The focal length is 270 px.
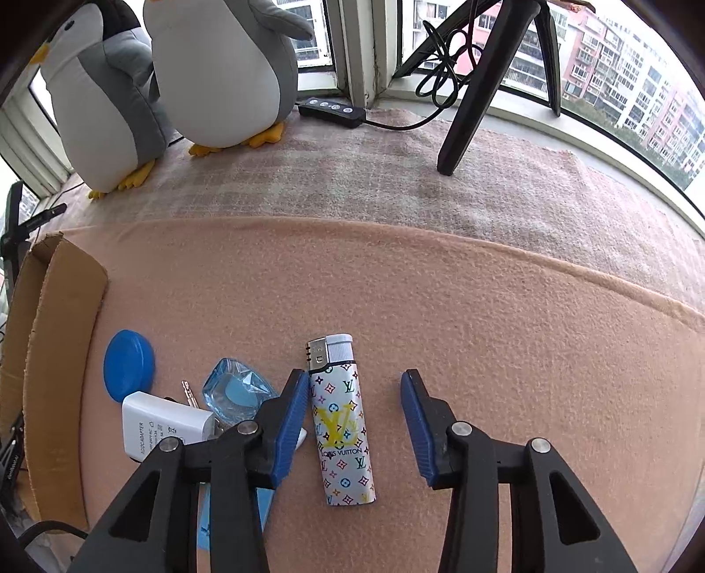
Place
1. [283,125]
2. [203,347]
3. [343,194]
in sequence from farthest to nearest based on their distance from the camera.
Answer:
[283,125]
[343,194]
[203,347]

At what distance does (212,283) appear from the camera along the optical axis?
15.4 cm

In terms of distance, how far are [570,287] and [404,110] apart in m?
0.206

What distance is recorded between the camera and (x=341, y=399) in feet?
0.379

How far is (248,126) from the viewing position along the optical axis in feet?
0.590

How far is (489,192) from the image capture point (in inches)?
6.55

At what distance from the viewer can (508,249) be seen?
146mm

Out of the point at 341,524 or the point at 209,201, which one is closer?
the point at 341,524

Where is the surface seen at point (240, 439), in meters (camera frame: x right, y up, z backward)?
(-0.033, -0.039, -0.068)

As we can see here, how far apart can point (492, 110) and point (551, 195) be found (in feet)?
0.379

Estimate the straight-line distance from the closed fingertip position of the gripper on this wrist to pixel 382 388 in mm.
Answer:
13

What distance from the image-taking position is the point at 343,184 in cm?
17.5

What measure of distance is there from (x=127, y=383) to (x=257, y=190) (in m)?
0.164

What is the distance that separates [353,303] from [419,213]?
7.4 centimetres

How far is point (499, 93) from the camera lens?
0.194m

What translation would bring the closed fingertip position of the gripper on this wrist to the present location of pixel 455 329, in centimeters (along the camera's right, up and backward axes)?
(5.1, 2.4, -0.4)

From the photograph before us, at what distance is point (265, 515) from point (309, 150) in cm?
25.0

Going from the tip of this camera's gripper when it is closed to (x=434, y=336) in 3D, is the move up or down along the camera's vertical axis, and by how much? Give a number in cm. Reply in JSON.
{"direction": "up", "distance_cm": 2.1}

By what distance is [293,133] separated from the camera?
0.206m

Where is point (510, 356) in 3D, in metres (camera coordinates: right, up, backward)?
(0.083, -0.027, -0.125)

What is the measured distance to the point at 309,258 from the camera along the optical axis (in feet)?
0.504

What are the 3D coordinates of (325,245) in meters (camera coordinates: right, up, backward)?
(-0.017, 0.035, -0.156)

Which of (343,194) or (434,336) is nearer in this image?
(434,336)

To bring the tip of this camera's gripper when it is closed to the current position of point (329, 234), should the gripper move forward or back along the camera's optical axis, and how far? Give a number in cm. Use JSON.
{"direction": "forward", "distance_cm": 2.9}

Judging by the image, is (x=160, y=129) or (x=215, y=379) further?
(x=160, y=129)

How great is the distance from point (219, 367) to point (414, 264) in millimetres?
117

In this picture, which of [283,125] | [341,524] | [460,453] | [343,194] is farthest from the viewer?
[283,125]
